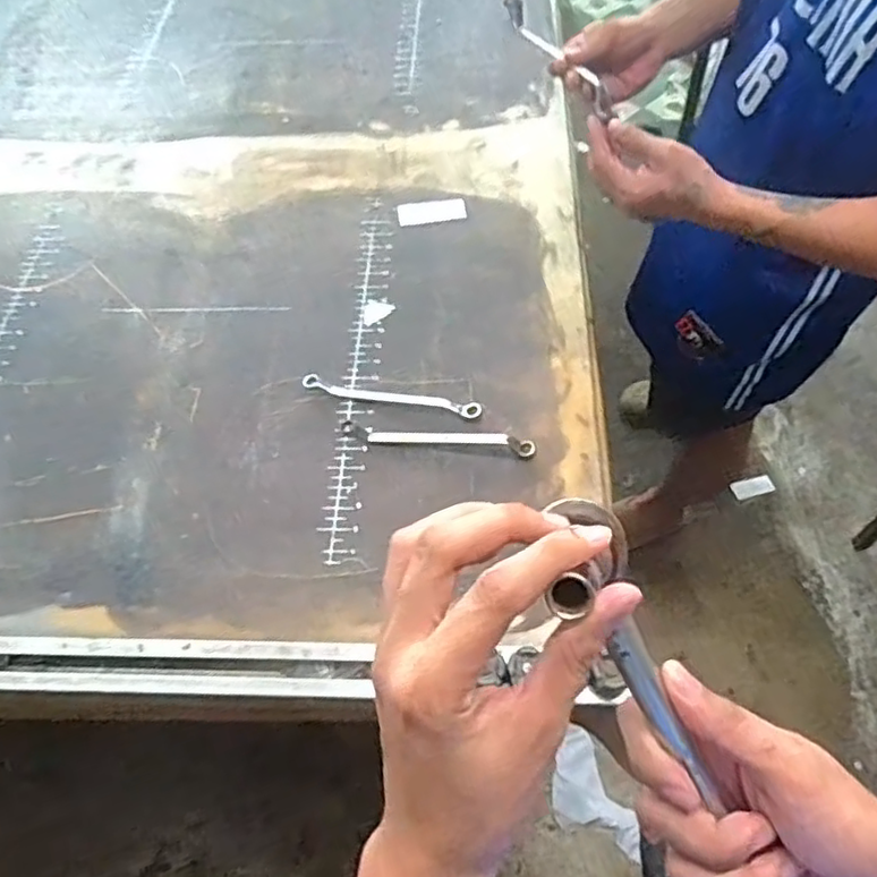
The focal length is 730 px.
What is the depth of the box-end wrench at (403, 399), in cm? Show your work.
Edges: (302, 382), (482, 414)
True span across the view ≈ 21.1 cm
Span in pixels = √((482 - 302)² + (414 - 382)²) = 183 px
Depth = focal length × true span / span in pixels = 730 × 21.1 / 183 = 84.2 cm
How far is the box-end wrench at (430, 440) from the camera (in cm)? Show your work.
Edges: (341, 429), (535, 448)
True span across the view ≈ 21.5 cm
Span in pixels = √((535 - 341)² + (448 - 429)²) = 195 px
Depth = focal length × true span / span in pixels = 730 × 21.5 / 195 = 80.5 cm
